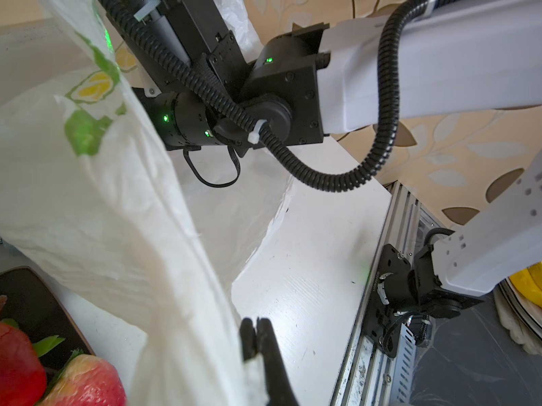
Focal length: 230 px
Input: Which is the more faraway one, the surface at (406, 85) or the aluminium rail at (396, 215)?
Output: the aluminium rail at (396, 215)
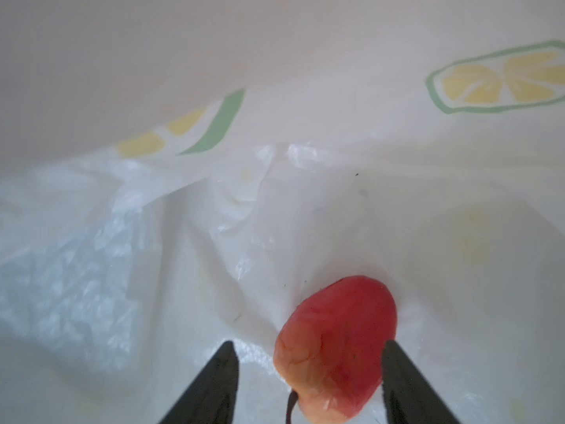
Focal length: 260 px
Input: Which is the more faraway one, the reddish apple-like fake fruit at (335, 351) or the surface at (422, 384)?
Output: the reddish apple-like fake fruit at (335, 351)
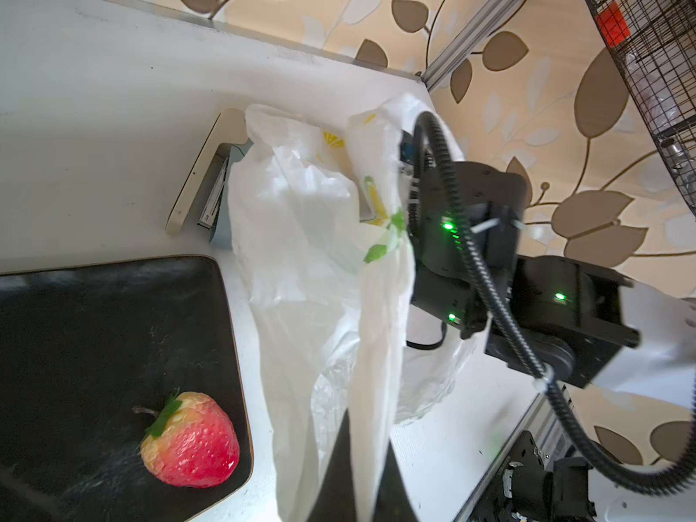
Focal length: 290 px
Input: Which is the more faraway one, the pale stapler at (194, 181) or the surface at (325, 501)?
Output: the pale stapler at (194, 181)
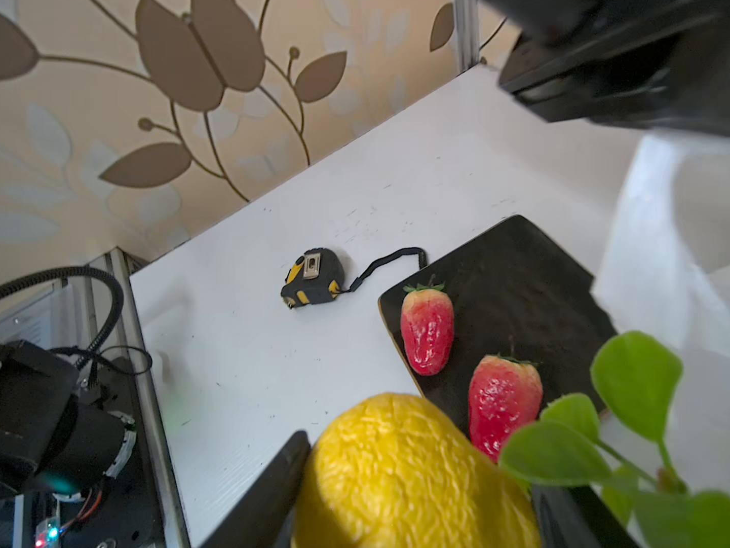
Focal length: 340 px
Input: Which is the more faraway one, the lemon at (414, 480) or the surface at (343, 229)?
Output: the surface at (343, 229)
